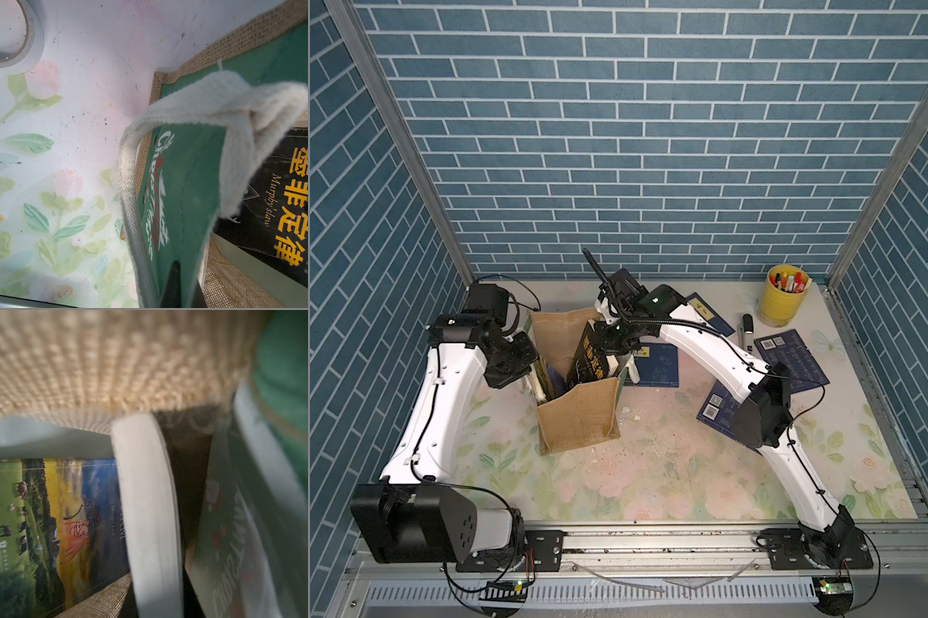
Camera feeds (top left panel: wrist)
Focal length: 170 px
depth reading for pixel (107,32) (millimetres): 249
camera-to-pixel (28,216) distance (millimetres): 275
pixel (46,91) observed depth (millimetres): 253
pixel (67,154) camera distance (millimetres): 268
